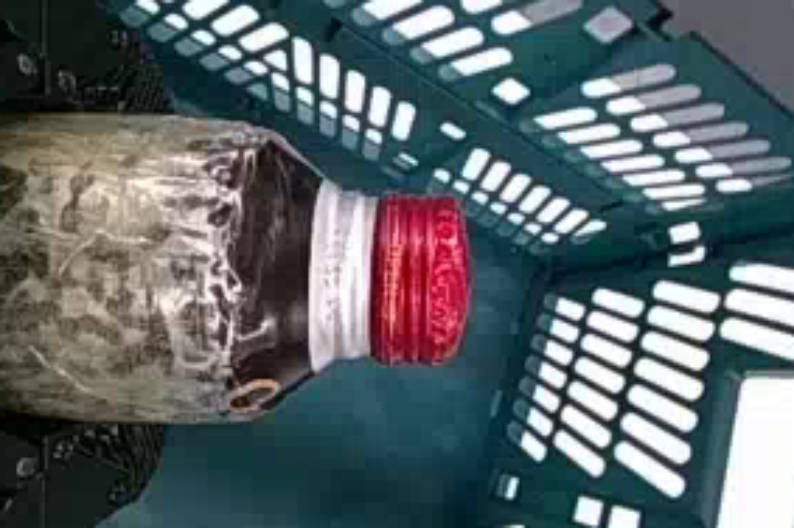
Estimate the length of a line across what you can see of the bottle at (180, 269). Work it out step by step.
Physical size ~ 6.8 cm
Edge pixels: (180, 116), (180, 422)
Size in pixels = 422 - 116 = 306 px
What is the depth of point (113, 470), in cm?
14.8
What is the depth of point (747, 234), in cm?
27.3
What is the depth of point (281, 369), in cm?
13.3
